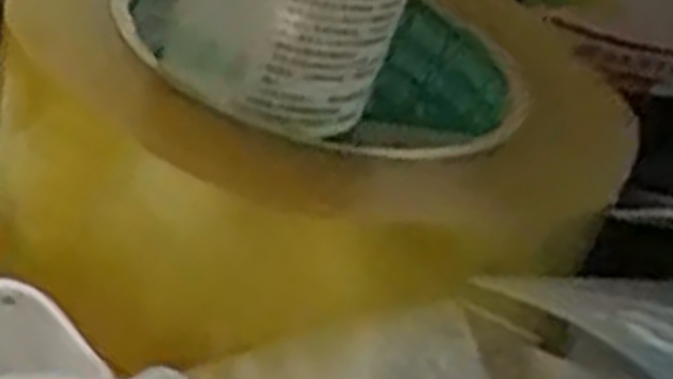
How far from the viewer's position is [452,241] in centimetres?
21.1

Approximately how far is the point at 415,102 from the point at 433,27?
0.02 metres

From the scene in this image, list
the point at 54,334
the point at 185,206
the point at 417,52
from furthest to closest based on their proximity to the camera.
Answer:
the point at 417,52 > the point at 185,206 > the point at 54,334

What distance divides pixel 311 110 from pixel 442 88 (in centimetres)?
5.8

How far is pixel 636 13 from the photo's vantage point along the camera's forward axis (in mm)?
325

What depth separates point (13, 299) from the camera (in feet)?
0.60

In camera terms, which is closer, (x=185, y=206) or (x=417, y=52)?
(x=185, y=206)

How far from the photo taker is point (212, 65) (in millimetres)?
239

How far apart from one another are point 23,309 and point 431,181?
74 millimetres

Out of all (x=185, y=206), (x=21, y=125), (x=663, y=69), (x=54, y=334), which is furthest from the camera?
(x=663, y=69)

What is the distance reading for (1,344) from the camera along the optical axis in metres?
0.19

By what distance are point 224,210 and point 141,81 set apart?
3.1 centimetres

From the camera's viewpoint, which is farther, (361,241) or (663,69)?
(663,69)

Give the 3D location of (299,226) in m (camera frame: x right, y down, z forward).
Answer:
(-0.006, 0.006, 0.202)

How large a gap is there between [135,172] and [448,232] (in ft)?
0.17

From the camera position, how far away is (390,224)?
209 mm

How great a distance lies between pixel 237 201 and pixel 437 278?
0.04 meters

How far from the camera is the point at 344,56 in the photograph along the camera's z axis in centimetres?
22.3

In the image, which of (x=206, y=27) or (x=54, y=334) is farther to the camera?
(x=206, y=27)

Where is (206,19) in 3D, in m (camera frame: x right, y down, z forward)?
(-0.024, -0.031, 0.238)

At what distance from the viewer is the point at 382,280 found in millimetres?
215

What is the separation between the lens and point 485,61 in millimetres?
261

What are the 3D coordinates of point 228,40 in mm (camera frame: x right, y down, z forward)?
(-19, -27, 233)
